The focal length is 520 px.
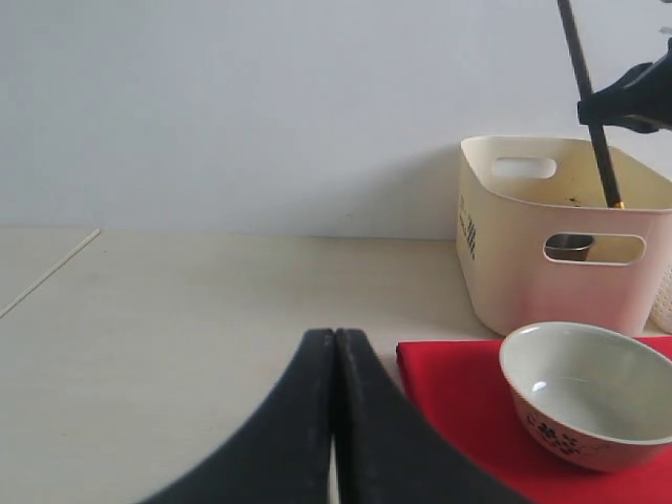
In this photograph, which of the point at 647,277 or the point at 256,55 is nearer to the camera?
the point at 647,277

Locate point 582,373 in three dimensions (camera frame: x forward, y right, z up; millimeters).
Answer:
(389, 185, -108)

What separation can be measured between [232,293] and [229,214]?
143mm

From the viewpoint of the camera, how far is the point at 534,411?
0.318 meters

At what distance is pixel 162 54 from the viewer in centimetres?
56.8

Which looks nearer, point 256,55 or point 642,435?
point 642,435

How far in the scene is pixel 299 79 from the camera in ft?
1.879

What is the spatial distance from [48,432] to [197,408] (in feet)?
0.342

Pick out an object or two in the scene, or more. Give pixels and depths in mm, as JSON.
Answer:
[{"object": "bench", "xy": [159, 316], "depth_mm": 509}]

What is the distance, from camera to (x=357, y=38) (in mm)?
549

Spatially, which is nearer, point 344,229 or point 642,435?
point 642,435

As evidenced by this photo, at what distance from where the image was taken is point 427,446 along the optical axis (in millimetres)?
72

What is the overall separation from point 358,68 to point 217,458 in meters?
0.538

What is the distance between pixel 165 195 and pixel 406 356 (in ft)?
1.241

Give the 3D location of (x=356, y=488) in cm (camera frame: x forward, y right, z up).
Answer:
(6.5, 0.3, -3.2)

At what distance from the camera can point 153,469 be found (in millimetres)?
347

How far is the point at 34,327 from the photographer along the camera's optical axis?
1.615 ft

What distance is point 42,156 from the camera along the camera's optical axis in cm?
63.3
